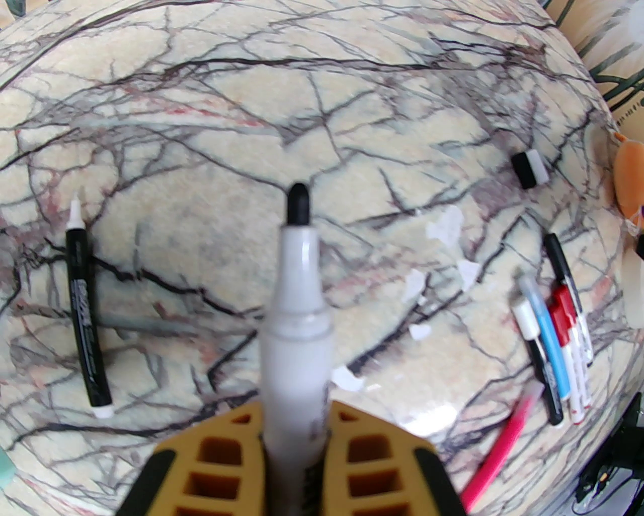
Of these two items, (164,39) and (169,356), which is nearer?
(169,356)

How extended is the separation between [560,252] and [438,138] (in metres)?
0.146

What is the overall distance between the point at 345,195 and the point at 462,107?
5.69 inches

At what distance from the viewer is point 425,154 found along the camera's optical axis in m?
0.222

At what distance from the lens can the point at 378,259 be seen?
0.661 feet

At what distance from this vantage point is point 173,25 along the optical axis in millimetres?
218

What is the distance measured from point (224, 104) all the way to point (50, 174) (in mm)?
134

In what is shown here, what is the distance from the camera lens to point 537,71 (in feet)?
0.923

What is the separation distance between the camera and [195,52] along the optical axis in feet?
0.703

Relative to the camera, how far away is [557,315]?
201 mm

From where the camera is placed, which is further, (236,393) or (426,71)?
(426,71)

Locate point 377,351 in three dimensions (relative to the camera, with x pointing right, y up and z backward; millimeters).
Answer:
(50, -62, -191)

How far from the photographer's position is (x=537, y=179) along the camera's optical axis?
226 mm

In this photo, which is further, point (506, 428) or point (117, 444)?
point (506, 428)

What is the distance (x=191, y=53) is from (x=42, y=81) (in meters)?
0.140

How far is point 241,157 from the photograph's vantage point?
202 millimetres

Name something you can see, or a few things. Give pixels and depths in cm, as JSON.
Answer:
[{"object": "uncapped marker", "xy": [297, 302], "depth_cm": 5.8}]

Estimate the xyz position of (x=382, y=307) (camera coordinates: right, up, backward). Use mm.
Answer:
(54, -36, -196)
